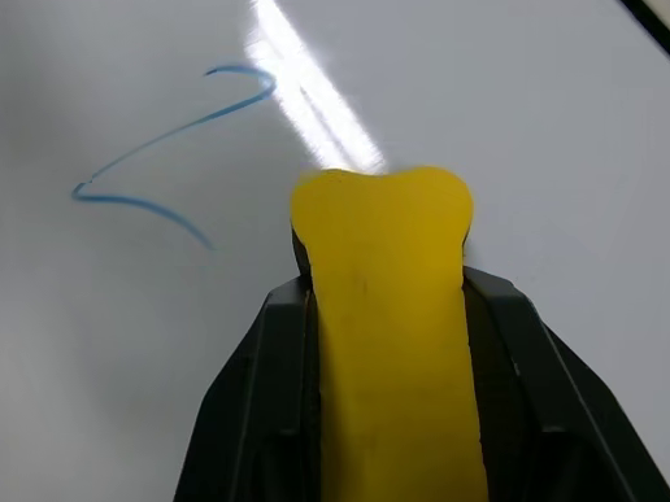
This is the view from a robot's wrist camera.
1. What is the distance between the camera and the yellow eraser near x=383, y=271?
0.090 meters.
2. Find the distance between the surface at x=481, y=401 and the camera.
0.078 meters.
3. Can you tell me whether the surface at x=346, y=337 or the surface at x=282, y=0 is closer to the camera?
The surface at x=346, y=337.
4. Depth reading at the surface at x=353, y=323?
0.086 meters.
